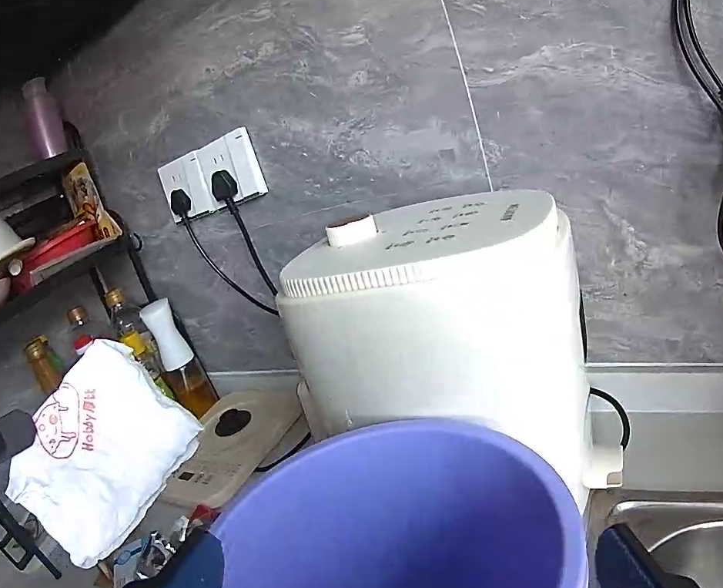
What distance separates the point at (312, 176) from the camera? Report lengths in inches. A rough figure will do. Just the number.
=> 21
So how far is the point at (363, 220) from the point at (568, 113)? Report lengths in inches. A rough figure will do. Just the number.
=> 8
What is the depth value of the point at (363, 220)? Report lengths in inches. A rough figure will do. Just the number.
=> 14
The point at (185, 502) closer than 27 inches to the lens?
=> Yes
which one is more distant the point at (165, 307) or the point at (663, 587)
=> point at (165, 307)
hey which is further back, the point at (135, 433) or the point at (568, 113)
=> point at (568, 113)
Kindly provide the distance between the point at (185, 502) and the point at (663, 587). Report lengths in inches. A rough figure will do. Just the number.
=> 21
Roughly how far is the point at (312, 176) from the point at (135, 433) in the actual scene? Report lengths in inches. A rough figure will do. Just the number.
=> 15
